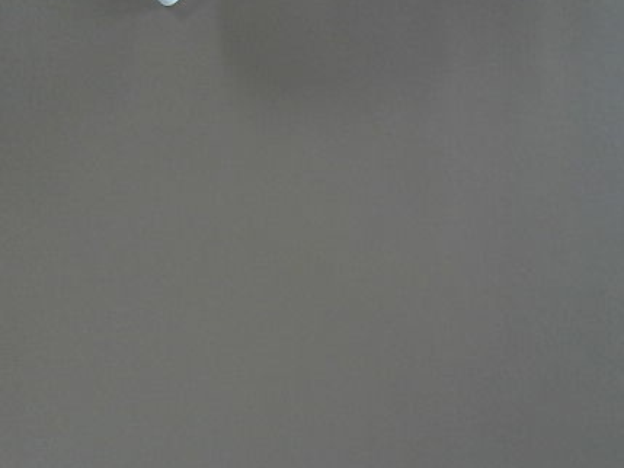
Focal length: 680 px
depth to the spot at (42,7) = 34.0 centimeters
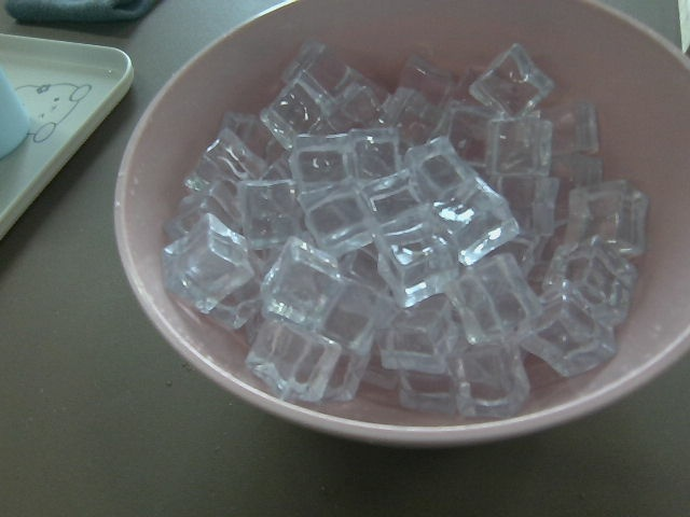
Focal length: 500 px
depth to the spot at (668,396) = 20.2 centimeters
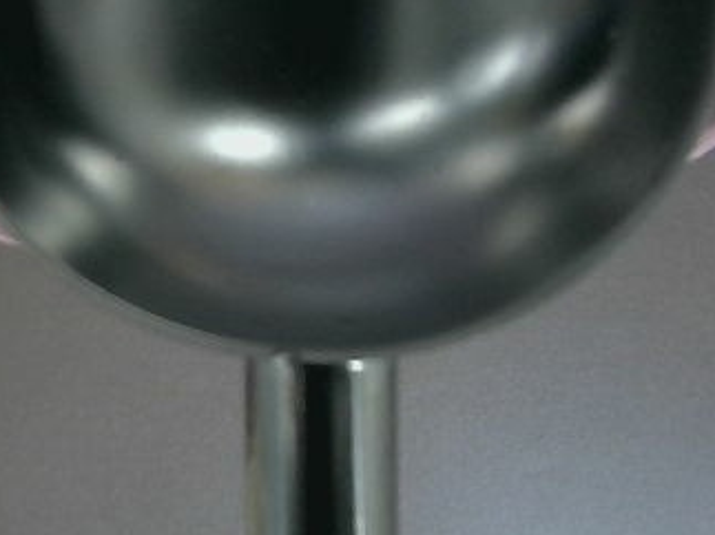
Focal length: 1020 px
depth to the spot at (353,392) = 11.3 centimeters
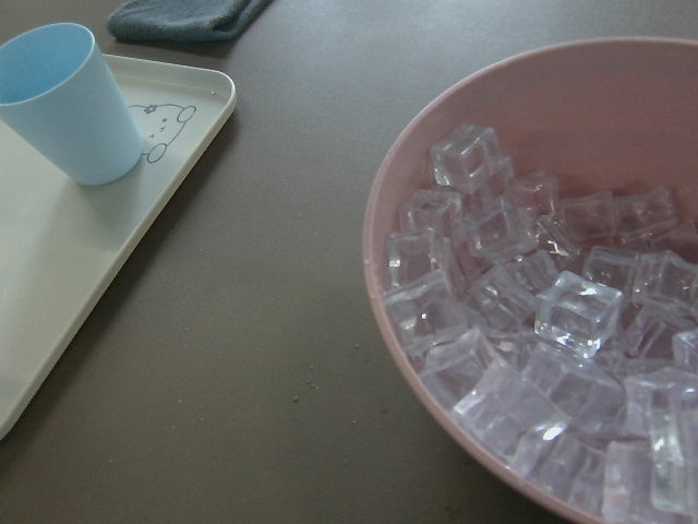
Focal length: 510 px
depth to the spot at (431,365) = 16.9 centimeters
